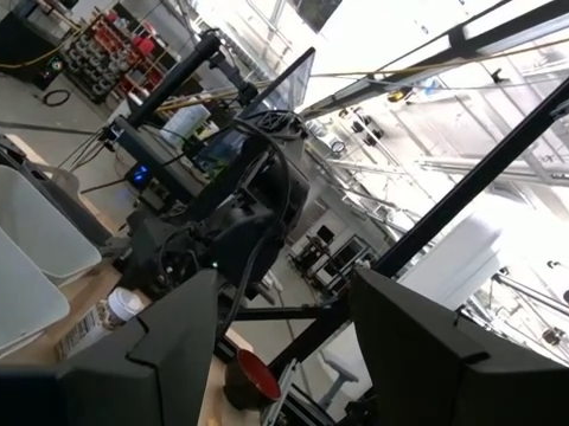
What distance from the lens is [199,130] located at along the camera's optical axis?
57.08 inches

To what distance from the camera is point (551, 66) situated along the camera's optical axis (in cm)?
284.4

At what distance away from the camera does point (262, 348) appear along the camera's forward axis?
10.539 feet

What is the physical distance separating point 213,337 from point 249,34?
4.824m

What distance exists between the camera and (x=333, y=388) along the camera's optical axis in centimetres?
191.1

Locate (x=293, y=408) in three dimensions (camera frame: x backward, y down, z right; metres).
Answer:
(-0.830, 0.426, 0.018)

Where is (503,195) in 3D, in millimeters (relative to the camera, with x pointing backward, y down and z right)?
(-4208, -179, 2277)

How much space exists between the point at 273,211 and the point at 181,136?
1.154 m

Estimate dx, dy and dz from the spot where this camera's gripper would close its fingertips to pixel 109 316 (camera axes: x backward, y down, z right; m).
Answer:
(-0.315, 0.100, -0.202)

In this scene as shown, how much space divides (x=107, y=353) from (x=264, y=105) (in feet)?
3.585

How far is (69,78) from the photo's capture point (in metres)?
4.394

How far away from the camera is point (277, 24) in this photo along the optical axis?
4.386 meters

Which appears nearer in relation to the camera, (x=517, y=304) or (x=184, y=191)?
(x=184, y=191)

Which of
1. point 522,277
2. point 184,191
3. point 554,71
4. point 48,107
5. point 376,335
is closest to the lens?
point 376,335

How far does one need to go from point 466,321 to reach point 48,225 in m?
0.603

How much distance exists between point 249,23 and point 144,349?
4891 mm

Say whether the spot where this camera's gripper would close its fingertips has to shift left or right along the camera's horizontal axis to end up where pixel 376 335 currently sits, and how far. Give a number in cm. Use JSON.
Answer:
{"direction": "right", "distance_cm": 2.1}

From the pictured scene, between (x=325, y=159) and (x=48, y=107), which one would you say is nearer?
(x=48, y=107)

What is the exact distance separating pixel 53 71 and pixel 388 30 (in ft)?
11.392

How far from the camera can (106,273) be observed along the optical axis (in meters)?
0.675

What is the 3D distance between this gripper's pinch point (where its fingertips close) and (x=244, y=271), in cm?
28.5

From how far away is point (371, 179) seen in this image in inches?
195.15

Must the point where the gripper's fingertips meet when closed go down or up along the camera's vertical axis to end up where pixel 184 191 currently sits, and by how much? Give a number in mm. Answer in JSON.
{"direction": "up", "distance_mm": 88}

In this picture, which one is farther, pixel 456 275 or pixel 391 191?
pixel 391 191

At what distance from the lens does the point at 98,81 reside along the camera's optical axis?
430.8 centimetres

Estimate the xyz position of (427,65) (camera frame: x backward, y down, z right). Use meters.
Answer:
(-2.420, -0.899, 0.864)

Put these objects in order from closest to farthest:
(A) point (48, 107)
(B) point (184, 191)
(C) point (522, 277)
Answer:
(B) point (184, 191), (A) point (48, 107), (C) point (522, 277)
